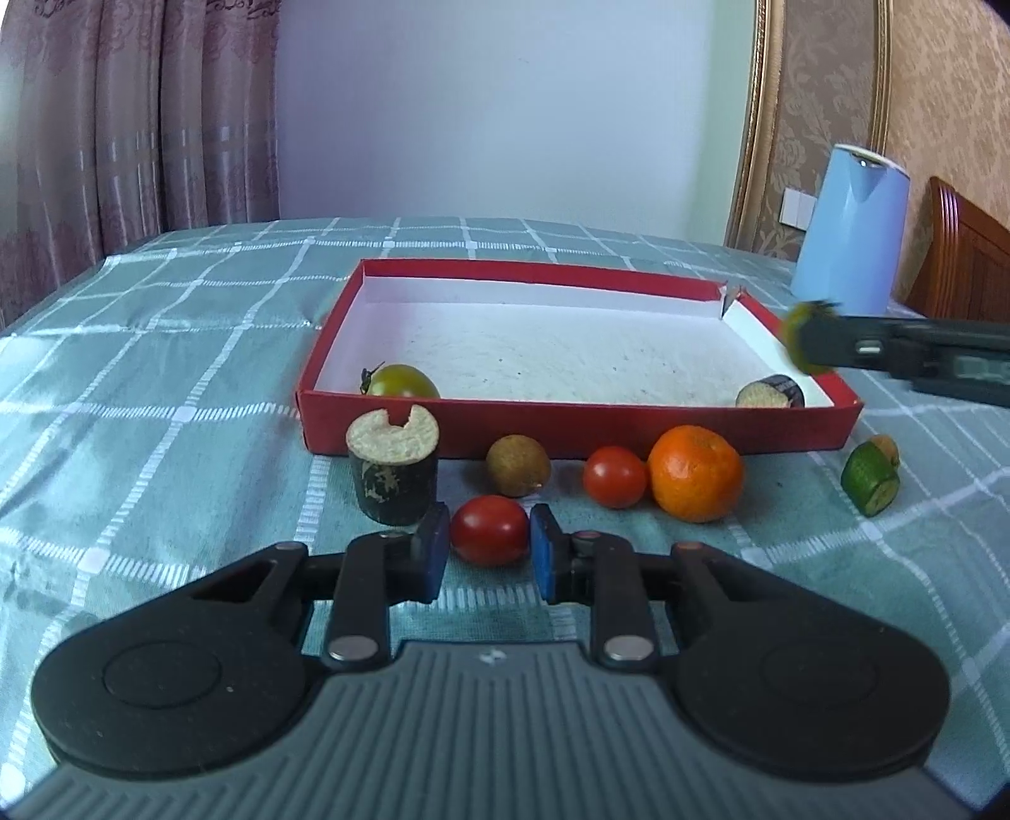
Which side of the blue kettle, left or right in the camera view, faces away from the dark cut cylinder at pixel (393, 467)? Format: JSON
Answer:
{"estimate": "right"}
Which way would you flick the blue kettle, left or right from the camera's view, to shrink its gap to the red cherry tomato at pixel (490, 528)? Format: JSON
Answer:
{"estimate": "left"}
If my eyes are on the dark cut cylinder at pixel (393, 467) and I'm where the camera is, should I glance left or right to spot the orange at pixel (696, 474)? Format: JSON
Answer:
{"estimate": "right"}
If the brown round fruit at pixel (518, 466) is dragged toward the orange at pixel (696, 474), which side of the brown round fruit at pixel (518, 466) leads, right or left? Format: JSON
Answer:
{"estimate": "right"}
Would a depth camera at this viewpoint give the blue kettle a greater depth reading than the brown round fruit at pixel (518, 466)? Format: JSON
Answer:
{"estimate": "yes"}
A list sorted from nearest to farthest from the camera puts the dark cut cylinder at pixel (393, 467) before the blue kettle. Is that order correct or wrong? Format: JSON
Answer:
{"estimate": "correct"}
